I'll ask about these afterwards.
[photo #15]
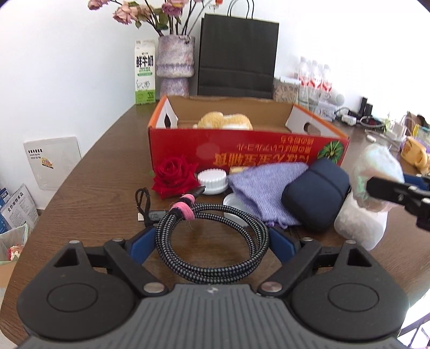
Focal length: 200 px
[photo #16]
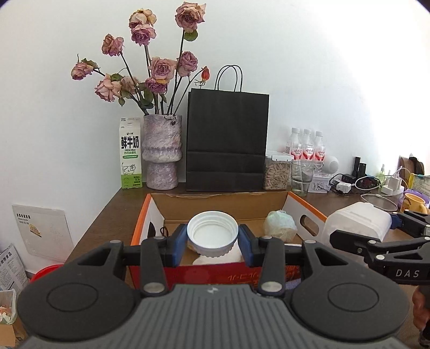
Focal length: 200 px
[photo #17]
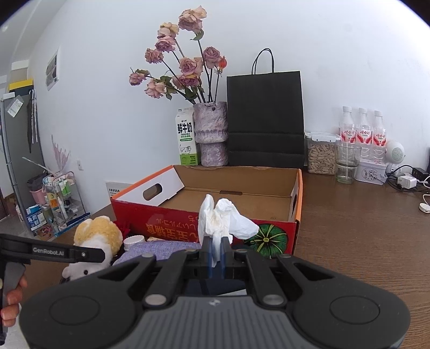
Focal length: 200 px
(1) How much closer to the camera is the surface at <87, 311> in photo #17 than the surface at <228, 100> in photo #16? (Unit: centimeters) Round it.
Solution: 55 centimeters
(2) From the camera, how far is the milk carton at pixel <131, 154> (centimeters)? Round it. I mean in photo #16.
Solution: approx. 61 centimeters
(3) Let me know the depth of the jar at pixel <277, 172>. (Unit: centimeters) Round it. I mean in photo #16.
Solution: approx. 67 centimeters
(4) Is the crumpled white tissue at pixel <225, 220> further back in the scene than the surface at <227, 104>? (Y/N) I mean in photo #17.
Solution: N
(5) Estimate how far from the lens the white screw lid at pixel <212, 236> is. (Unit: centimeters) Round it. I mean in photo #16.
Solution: approx. 15 centimeters
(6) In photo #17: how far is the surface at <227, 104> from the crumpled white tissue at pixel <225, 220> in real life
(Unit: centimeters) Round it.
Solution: approx. 63 centimeters
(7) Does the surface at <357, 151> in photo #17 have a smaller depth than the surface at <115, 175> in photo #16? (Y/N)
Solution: Y
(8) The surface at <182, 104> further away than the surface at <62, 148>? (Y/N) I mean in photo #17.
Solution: N
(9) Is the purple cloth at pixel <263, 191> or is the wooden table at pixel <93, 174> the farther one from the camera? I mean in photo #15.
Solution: the wooden table
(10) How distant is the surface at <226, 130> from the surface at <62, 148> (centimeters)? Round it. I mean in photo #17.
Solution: approx. 169 centimeters
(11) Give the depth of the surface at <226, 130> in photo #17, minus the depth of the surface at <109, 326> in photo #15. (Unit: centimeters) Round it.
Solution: 65 centimeters
